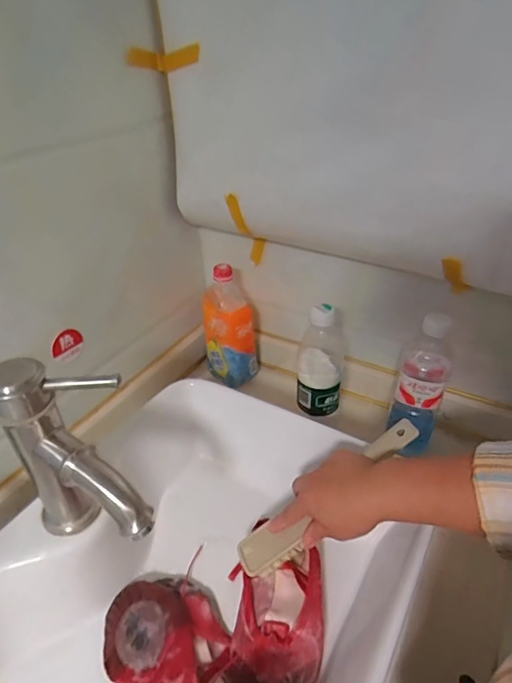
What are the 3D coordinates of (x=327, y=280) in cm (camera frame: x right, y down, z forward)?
(11.2, -9.5, 67.9)

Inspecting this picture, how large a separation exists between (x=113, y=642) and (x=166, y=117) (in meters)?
0.640

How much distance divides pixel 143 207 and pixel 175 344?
23.3 centimetres

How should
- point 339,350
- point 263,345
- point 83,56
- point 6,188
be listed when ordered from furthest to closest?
point 263,345 > point 339,350 > point 6,188 > point 83,56

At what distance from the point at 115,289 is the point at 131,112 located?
274mm

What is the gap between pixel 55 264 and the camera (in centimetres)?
67.5

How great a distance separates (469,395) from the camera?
0.650 m

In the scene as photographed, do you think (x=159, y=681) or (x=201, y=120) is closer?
(x=159, y=681)

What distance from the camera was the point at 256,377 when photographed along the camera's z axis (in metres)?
0.793

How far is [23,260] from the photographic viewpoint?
2.150ft

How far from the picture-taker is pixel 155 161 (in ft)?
2.119

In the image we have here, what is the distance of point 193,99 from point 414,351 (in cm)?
44.9

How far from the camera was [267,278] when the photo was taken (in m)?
0.746

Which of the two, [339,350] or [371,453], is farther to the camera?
[339,350]

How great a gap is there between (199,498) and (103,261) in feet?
1.307

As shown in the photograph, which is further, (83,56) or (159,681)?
(83,56)

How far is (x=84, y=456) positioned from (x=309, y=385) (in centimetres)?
33.2

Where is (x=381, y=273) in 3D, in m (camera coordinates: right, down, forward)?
(0.181, -0.098, 0.628)

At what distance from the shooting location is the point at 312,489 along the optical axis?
427 millimetres

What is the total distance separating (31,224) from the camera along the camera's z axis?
25.00 inches

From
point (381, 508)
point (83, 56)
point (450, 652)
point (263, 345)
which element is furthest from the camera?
point (263, 345)

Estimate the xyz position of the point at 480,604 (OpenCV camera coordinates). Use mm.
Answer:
(241, 282, 469)

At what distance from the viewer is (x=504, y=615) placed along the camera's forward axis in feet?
1.523
